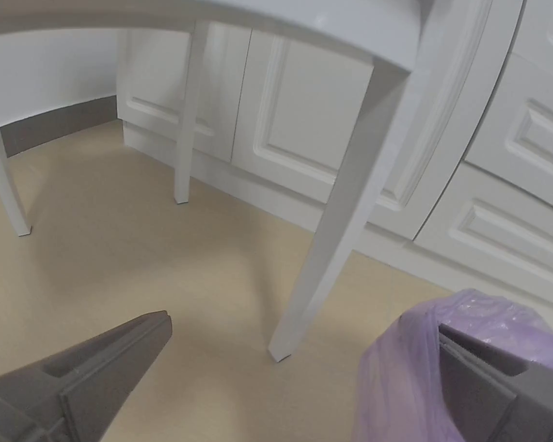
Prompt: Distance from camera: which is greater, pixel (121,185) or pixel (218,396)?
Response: pixel (121,185)

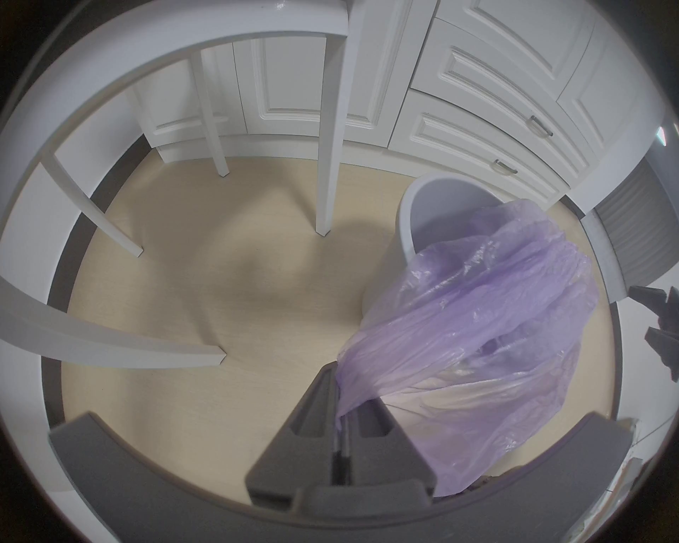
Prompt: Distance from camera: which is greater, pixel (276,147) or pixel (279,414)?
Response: pixel (276,147)

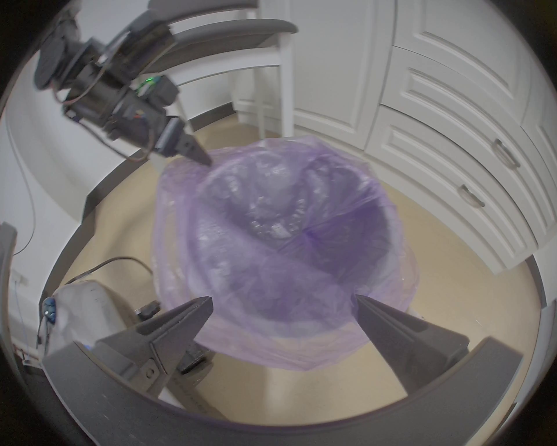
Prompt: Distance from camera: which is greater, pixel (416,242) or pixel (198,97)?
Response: pixel (198,97)

